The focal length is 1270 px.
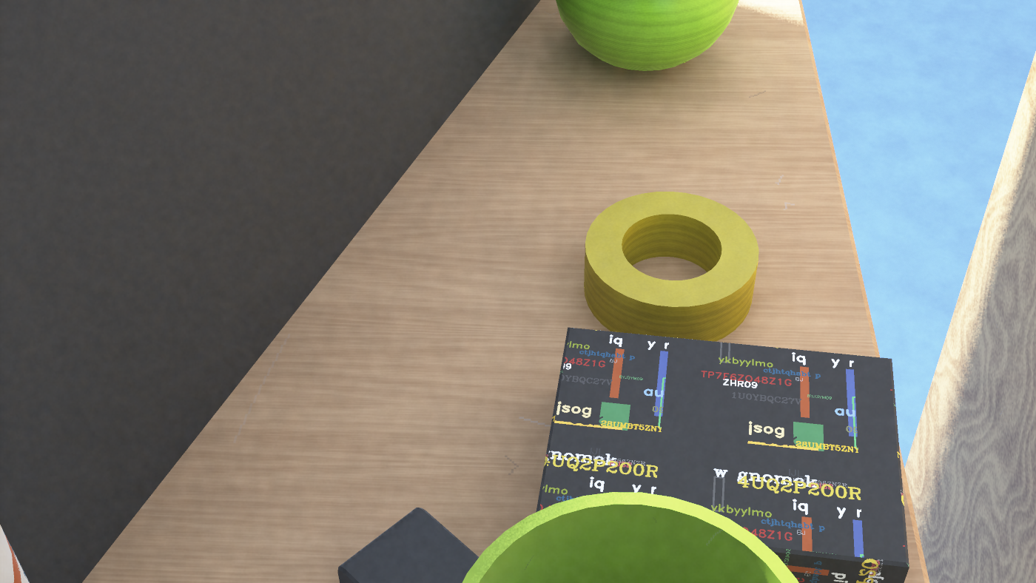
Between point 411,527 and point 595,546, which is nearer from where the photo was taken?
point 595,546

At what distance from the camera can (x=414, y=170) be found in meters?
0.468

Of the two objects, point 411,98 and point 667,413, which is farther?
point 411,98

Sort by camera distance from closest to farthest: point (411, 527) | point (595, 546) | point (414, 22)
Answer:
point (595, 546)
point (411, 527)
point (414, 22)

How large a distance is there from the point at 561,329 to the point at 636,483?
90 millimetres

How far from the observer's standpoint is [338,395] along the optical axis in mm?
389

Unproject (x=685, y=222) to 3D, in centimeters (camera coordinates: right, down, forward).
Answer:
(5.5, -2.3, 42.0)

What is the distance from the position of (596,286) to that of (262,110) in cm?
11.7

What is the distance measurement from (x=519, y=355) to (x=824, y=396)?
0.099m

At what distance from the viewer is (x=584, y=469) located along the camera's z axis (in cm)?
33.1

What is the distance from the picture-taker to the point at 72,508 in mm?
329

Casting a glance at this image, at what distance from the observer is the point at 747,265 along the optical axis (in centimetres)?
40.0

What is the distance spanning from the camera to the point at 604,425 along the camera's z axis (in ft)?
1.120

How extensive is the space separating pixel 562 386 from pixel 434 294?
0.272ft

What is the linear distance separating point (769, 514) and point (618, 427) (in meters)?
0.047

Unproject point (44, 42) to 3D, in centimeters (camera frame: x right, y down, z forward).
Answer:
(-10.2, -5.3, 27.2)

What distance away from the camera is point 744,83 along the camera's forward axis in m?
0.505

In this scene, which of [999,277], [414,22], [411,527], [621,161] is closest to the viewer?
[411,527]

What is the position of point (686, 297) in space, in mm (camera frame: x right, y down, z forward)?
(52, 2, 390)

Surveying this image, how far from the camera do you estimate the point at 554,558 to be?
0.853 ft

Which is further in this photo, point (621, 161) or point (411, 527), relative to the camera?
point (621, 161)

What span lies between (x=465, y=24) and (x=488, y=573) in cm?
28.6

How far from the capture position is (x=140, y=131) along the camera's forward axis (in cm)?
31.2
